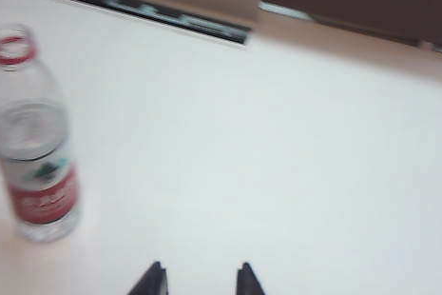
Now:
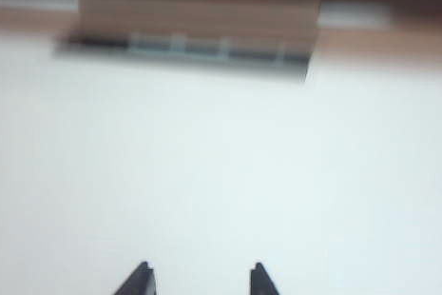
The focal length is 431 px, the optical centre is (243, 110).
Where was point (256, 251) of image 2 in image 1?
[198, 132]
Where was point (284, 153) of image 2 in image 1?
[221, 85]
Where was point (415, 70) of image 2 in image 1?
[312, 52]
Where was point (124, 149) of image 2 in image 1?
[112, 67]
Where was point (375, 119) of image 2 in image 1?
[281, 75]
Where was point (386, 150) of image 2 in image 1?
[284, 93]
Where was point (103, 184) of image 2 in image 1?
[98, 85]
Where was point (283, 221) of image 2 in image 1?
[217, 119]
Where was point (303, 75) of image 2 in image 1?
[240, 42]
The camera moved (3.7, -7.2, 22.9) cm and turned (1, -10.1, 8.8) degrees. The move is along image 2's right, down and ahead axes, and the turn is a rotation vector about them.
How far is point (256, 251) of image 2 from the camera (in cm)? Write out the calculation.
Same point in image 1: (198, 132)
Lens distortion: small
With the camera's turn undone = (198, 132) rotated by (-1, 10.1, -8.8) degrees = (278, 140)
Disparity in y = 140 - 251 = -111 px
Pixels from centre = 140 - 110 = 30 px
Depth = (focal length * move down - pixels from centre * move ahead) / disparity = (431 * (-7.2) - 30 * 22.9) / (-111) = (-3103.2 - 687) / (-111) = -3790.2 / (-111) = 34.1 cm
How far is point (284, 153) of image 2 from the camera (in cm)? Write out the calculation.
Same point in image 1: (221, 85)
Lens distortion: small
With the camera's turn undone = (221, 85) rotated by (-1, 10.1, -8.8) degrees = (294, 90)
Disparity in y = 90 - 153 = -63 px
Pixels from centre = 90 - 110 = -20 px
Depth = (focal length * move down - pixels from centre * move ahead) / disparity = (431 * (-7.2) - (-20) * 22.9) / (-63) = (-3103.2 - (-458)) / (-63) = -2645.2 / (-63) = 42.0 cm
